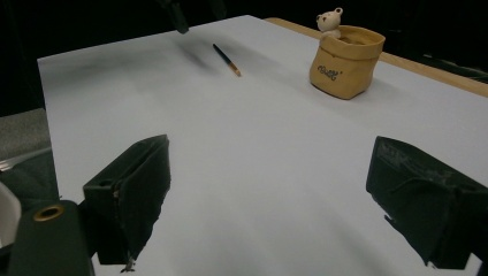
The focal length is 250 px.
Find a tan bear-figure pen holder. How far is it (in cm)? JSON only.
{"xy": [348, 54], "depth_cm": 30.6}
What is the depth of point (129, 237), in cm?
6.7
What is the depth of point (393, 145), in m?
0.082
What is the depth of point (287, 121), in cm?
31.0
